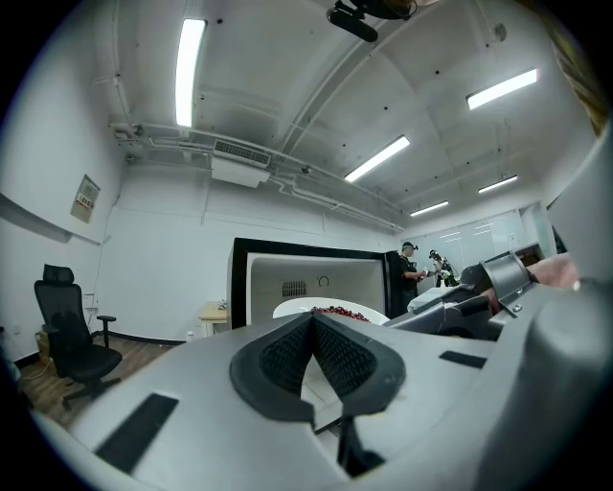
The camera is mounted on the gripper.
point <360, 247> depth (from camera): 3.9 meters
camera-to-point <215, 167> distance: 1.8 meters
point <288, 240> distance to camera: 2.8 meters
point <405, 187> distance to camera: 3.6 meters
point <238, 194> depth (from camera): 2.4 meters
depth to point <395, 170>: 3.0 meters
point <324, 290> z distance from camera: 0.5 meters
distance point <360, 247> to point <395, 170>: 2.2 meters
